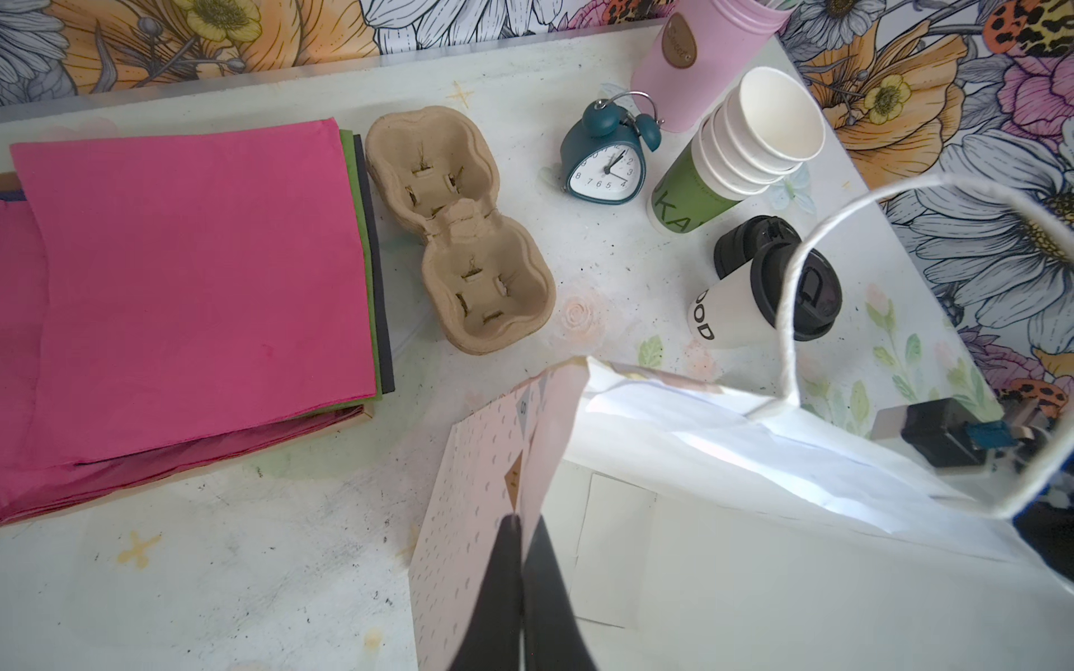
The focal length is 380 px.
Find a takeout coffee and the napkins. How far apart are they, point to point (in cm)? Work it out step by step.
Takeout coffee: pixel (726, 308), depth ≈ 37.3 cm
Napkins: pixel (192, 261), depth ≈ 26.4 cm
Difference across the image ≈ 43.4 cm
Depth difference = 37.3 − 26.4 = 10.9 cm
Straight-line distance = √(difference across the image² + depth difference²) = √(43.4² + 10.9²) = 44.7 cm
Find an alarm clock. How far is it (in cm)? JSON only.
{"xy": [607, 160], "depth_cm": 38.6}
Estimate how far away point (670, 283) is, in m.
0.44
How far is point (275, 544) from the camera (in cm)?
28.0
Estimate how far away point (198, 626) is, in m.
0.26
